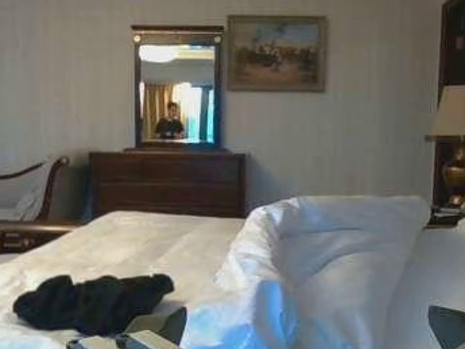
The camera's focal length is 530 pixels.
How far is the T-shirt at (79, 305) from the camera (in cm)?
102.7
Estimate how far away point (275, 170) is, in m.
4.419
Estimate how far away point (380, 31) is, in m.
4.302
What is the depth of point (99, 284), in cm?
119.5
